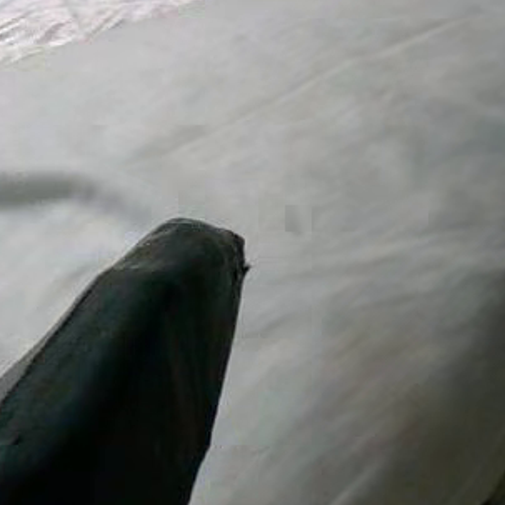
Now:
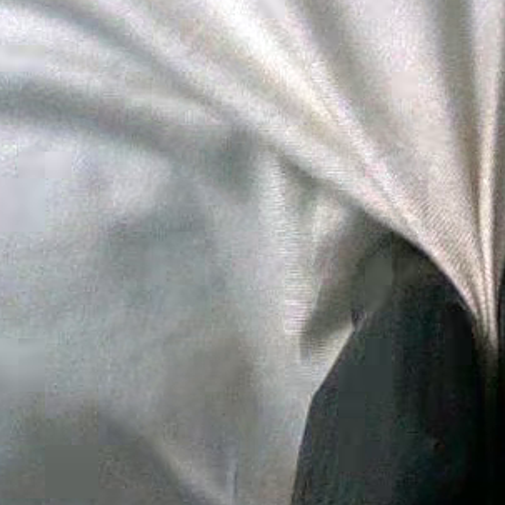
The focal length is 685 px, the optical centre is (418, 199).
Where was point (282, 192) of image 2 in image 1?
out of view
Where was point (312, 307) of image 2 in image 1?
out of view
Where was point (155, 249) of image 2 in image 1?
out of view
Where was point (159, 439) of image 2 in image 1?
out of view
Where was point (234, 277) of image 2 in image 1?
out of view
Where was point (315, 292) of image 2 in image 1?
out of view
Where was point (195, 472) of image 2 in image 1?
out of view
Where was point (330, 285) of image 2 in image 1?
out of view
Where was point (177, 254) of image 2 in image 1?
out of view
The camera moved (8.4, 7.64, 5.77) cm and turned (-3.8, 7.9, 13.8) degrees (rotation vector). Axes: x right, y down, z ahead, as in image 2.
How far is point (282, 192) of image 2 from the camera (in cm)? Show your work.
In image 1: out of view, so can't triangulate
Estimated depth ≈ 10.2 cm
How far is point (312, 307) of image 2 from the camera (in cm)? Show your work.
In image 1: out of view, so can't triangulate
Estimated depth ≈ 10.2 cm
